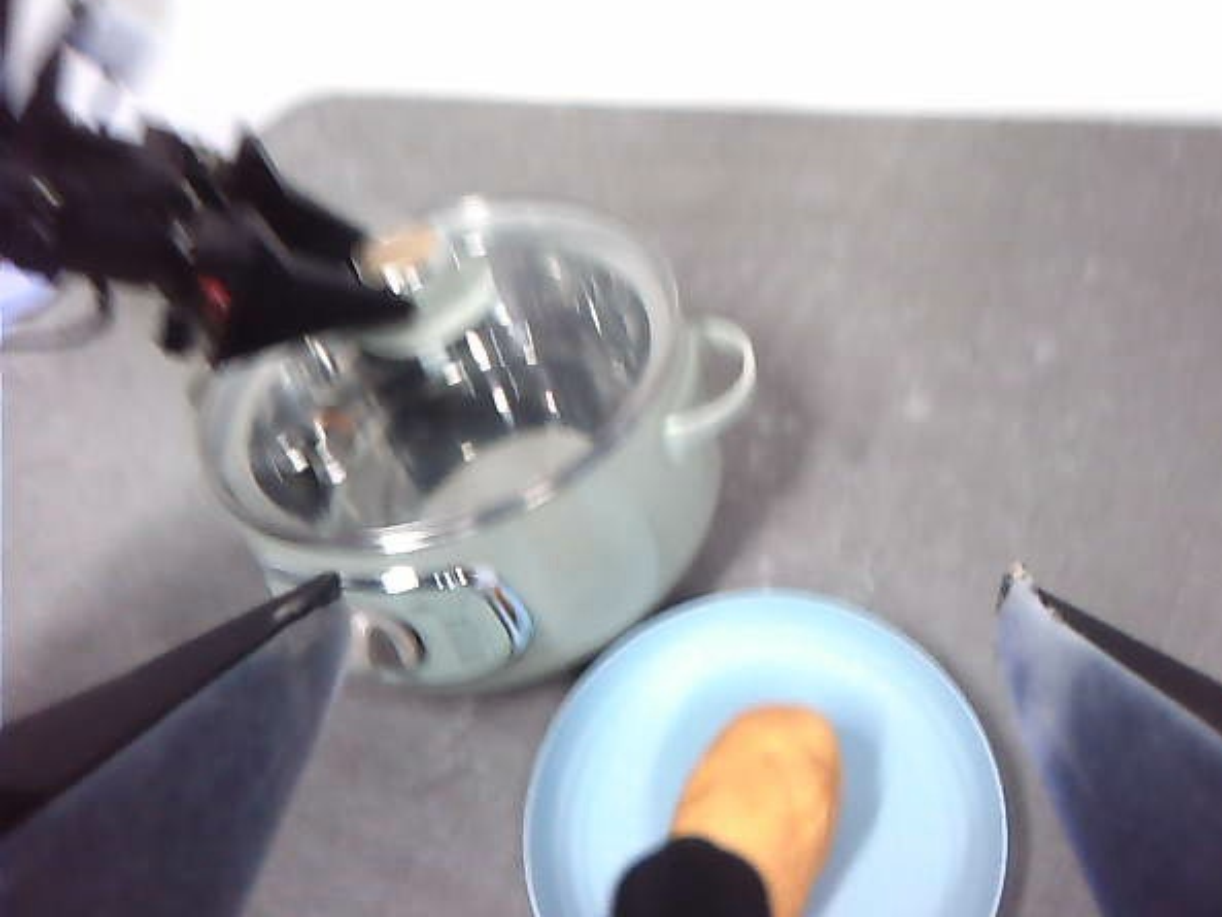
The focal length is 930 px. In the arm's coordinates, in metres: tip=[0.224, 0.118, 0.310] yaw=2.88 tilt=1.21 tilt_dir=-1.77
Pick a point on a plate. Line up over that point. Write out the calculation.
Plate: at (922, 823)
Spot straight below the gripper: below the image
Gap right in the image ≈ 0.064 m
Gap up in the image ≈ 0.096 m
Image right, in the arm's axes = (cos(yaw), sin(yaw)) = (cos(2.88), sin(2.88)) = (-0.966, 0.259)
Image up, in the arm's axes = (-sin(yaw), cos(yaw)) = (-0.259, -0.966)
Move = gap right * image right + gap up * image up = 0.064 * (-0.966, 0.259) + 0.096 * (-0.259, -0.966) = (-0.087, -0.076) m
Goal = tip + move = (0.224, 0.118) + (-0.087, -0.076) = (0.137, 0.042) m
Distance to move = sqrt((-0.087)^2 + (-0.076)^2) = 0.116 m
Lined up before moving (within 0.02 m)? 0.116 >= 0.02, so no
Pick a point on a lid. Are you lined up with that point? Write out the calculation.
Lid: at (392, 437)
Spot straight below the gripper: below the image
Gap right in the image ≈ -0.194 m
Gap up in the image ≈ 0.300 m
Image right, in the arm's axes = (cos(yaw), sin(yaw)) = (cos(2.88), sin(2.88)) = (-0.966, 0.259)
Image up, in the arm's axes = (-sin(yaw), cos(yaw)) = (-0.259, -0.966)
Move = gap right * image right + gap up * image up = -0.194 * (-0.966, 0.259) + 0.300 * (-0.259, -0.966) = (0.110, -0.340) m
Goal = tip + move = (0.224, 0.118) + (0.110, -0.340) = (0.334, -0.222) m
Distance to move = sqrt(0.110^2 + (-0.340)^2) = 0.357 m
Lined up (within 0.02 m)? 0.357 >= 0.02, so no
